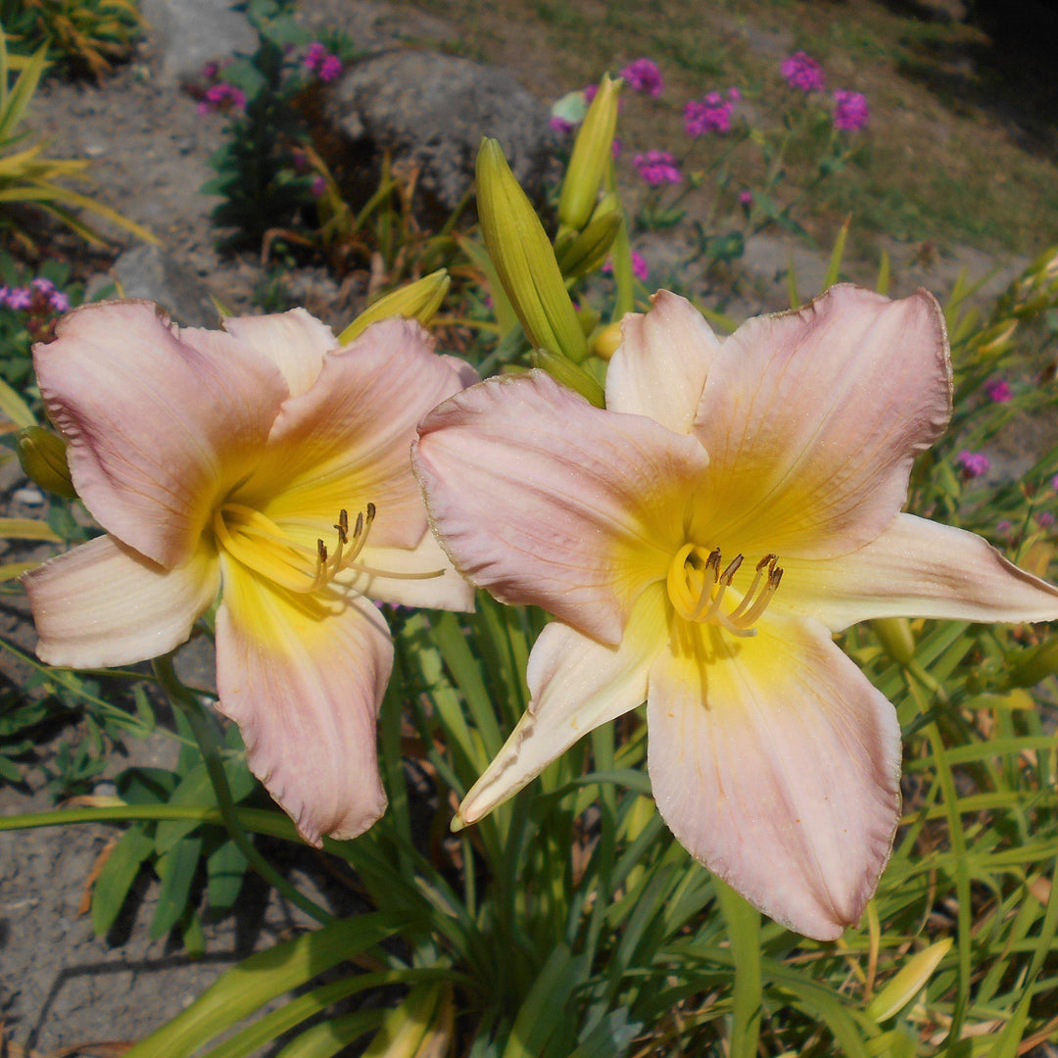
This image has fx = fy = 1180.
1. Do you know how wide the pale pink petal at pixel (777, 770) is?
Looks like 5.2 centimeters.
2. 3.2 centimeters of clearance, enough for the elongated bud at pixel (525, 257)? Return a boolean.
True
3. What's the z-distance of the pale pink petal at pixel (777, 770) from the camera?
That's 24.5 centimeters.
